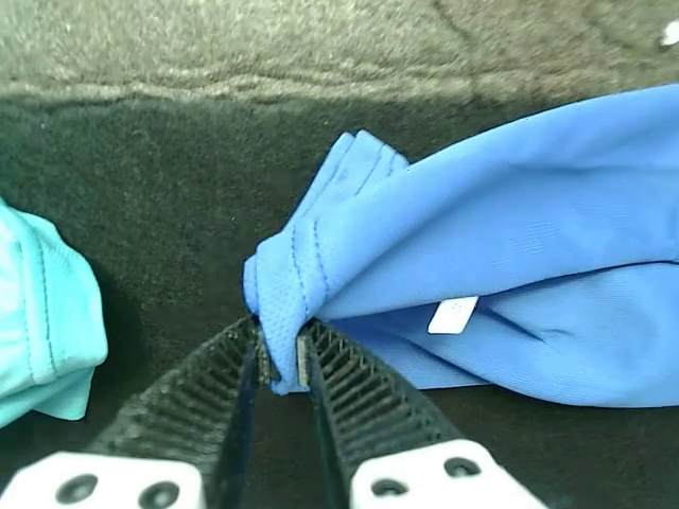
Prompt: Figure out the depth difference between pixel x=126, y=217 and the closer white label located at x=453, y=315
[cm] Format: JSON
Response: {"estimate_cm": 4}

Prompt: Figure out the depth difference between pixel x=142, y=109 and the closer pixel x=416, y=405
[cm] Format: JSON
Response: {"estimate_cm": 11}

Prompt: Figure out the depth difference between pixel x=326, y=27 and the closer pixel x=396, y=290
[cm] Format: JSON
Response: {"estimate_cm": 4}

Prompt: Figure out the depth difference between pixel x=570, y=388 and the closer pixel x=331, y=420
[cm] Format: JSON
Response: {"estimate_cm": 9}

